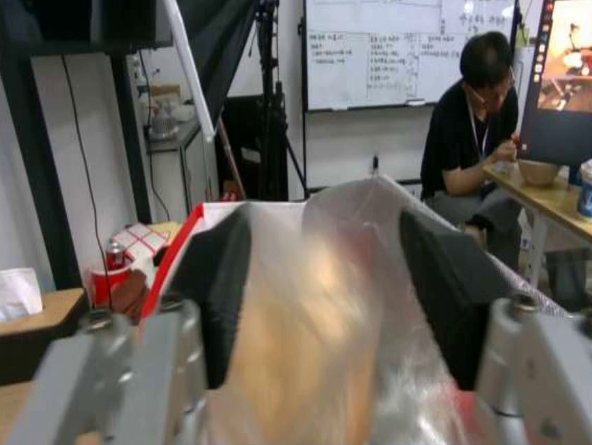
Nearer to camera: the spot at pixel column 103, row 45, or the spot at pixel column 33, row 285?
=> Pretty sure it's the spot at pixel column 33, row 285.
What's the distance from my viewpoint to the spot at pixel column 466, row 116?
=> Maybe 161.6 cm.
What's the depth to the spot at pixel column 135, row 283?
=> 104.9 cm, roughly.
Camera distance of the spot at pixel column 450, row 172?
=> Depth: 169.2 cm.
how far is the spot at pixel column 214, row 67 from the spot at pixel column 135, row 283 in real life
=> Close to 57.2 cm.
